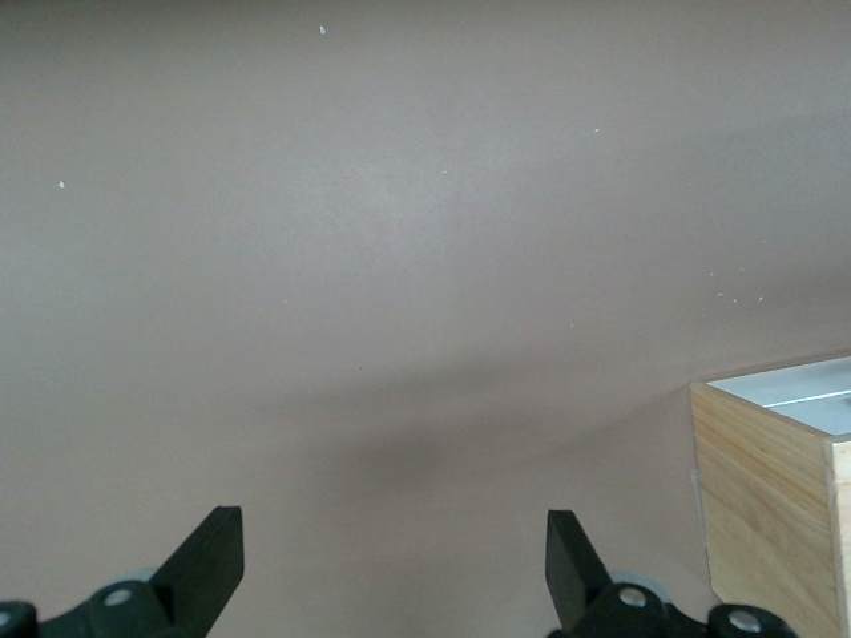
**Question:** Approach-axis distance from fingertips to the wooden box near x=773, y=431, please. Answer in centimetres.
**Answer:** 28.6 cm.

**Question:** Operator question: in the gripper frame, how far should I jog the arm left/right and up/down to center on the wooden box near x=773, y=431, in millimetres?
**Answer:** Shift 315 mm right and 58 mm down.

